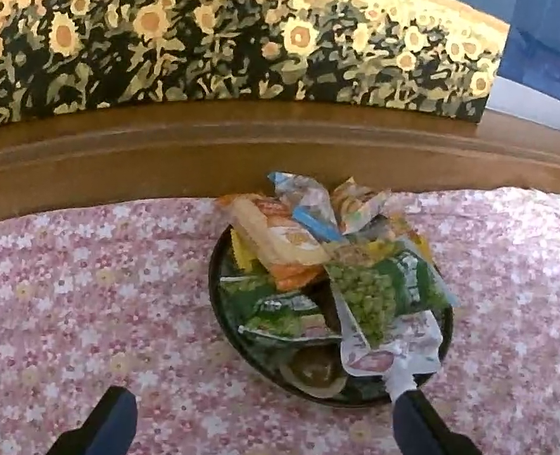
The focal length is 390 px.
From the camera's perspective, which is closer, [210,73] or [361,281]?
[361,281]

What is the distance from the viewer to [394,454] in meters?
0.190

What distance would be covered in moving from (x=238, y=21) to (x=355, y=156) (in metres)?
0.141

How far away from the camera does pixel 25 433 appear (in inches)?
6.23

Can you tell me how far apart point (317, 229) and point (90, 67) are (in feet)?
0.664

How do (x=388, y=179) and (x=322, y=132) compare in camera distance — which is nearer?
(x=322, y=132)

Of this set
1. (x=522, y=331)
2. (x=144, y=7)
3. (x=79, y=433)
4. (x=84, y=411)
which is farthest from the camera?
(x=522, y=331)

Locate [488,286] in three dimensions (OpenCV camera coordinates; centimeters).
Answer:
(18.7, 4.7, 30.8)

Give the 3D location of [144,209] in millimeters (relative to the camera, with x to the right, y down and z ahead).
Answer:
(-98, -15, 270)

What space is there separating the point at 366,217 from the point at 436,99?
0.155m

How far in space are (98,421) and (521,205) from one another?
44.5cm

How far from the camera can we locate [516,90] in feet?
1.413

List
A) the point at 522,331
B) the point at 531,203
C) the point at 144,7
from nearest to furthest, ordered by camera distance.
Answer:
the point at 144,7 → the point at 522,331 → the point at 531,203

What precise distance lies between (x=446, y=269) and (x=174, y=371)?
0.236m

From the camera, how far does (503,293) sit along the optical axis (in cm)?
30.7

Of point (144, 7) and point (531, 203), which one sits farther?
point (531, 203)

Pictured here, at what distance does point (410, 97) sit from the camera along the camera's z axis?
33.7 centimetres

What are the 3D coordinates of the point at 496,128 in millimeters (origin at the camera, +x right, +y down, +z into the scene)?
(251, -124, 393)

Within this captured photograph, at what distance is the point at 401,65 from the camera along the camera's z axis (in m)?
0.314

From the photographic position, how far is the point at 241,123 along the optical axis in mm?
278

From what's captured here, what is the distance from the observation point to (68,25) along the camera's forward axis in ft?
0.712

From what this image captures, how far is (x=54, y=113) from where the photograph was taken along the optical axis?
252 millimetres

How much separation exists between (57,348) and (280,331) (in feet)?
0.456
